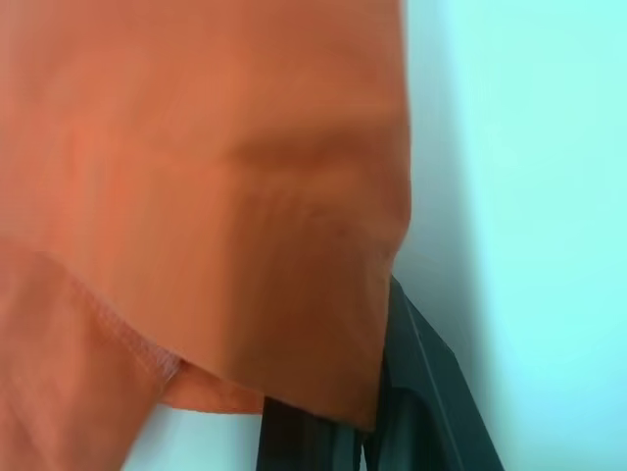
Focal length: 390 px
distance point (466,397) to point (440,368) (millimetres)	6
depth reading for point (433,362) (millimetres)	67
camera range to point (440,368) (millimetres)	66
